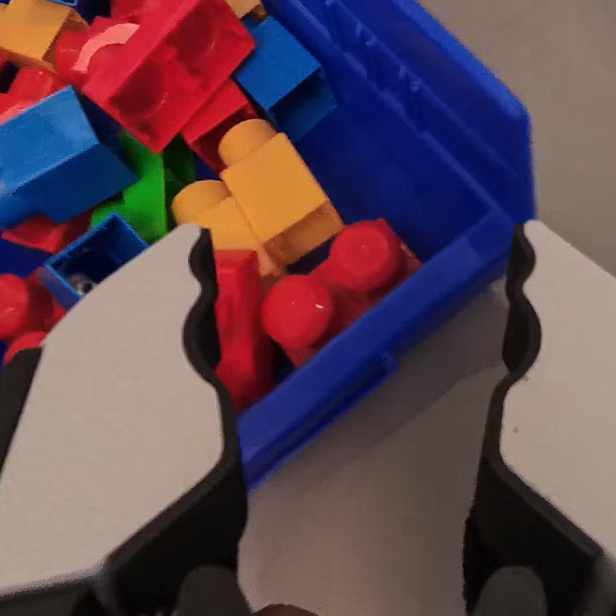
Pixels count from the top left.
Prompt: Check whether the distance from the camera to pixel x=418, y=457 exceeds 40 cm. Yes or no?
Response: no

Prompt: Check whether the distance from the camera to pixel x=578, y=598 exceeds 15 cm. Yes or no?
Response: no

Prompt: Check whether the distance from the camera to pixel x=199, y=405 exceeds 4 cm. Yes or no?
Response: yes

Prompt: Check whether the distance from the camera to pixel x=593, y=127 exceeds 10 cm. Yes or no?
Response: yes

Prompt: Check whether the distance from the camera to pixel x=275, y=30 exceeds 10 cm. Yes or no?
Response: yes

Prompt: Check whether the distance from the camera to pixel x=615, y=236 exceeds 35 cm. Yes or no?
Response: no

